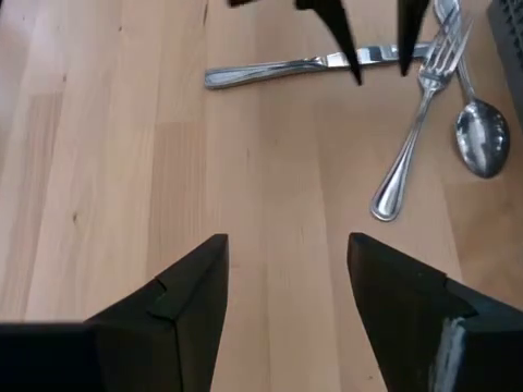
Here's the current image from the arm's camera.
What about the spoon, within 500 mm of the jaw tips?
Yes
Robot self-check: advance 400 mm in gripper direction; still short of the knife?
No
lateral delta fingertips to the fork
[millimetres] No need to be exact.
Probably 160 mm to the right.
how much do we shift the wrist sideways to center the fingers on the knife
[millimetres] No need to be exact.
My estimate is 43 mm to the left.
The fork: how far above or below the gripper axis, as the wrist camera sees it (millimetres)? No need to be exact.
Just 68 mm up.
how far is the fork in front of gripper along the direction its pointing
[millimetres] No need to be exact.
Estimated 245 mm.
